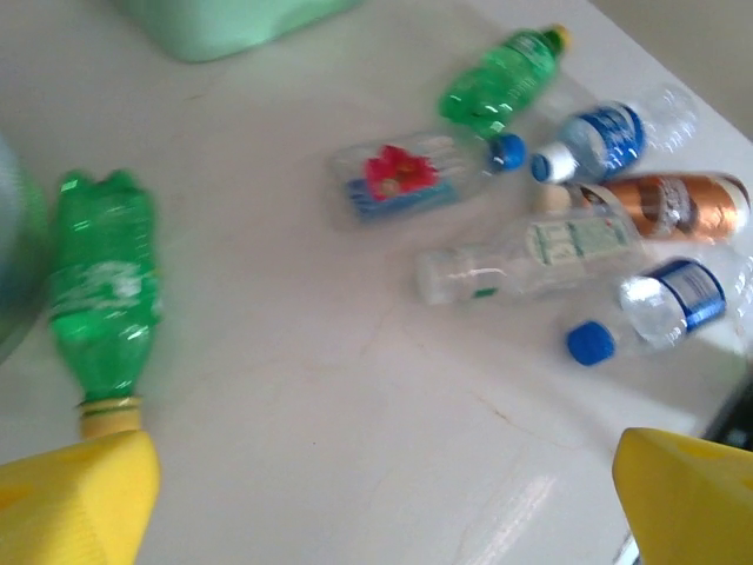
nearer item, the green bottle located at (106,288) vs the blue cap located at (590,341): the green bottle
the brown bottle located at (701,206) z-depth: 0.366m
